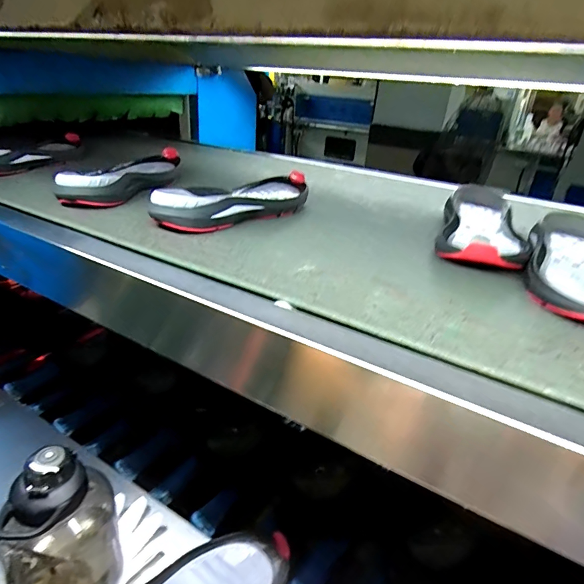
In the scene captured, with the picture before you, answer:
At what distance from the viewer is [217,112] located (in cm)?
131.5

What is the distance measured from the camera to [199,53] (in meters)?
1.061

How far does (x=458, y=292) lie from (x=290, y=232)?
0.814 ft

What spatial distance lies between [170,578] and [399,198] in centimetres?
71.8

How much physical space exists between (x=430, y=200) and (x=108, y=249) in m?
0.578

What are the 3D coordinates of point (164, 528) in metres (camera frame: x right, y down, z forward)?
(-0.194, 0.360, 0.625)

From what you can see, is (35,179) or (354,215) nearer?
(354,215)

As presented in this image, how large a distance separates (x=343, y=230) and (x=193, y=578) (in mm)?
525

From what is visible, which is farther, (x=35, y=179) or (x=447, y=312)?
(x=35, y=179)

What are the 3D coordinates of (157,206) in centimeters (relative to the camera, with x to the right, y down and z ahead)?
(-18.5, -11.7, 56.3)

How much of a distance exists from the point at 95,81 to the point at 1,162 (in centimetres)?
23.7

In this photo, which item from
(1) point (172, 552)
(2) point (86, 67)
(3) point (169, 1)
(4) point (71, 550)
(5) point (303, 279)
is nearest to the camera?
(3) point (169, 1)

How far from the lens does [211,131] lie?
4.512ft

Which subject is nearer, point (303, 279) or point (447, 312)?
point (447, 312)

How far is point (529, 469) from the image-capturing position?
0.587 m

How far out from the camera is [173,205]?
1.813 feet

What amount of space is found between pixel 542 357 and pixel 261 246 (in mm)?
340

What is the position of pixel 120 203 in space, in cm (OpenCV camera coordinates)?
(-28.4, -14.6, 68.0)

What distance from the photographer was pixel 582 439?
27.2 cm

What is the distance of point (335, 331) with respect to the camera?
0.385 m

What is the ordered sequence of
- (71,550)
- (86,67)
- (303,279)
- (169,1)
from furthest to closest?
(86,67), (71,550), (303,279), (169,1)

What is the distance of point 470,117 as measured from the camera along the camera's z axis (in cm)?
175.2

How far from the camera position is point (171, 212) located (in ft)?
1.839
